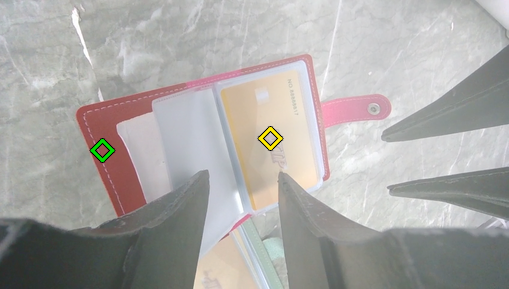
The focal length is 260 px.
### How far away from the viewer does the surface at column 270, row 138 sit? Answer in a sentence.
In camera coordinates, the surface at column 270, row 138 has a depth of 174 millimetres.

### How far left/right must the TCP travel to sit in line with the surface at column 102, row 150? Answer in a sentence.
The left/right gap between the gripper fingers and the surface at column 102, row 150 measures 66 millimetres left.

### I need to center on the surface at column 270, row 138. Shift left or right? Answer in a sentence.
The surface at column 270, row 138 lies to the gripper's right.

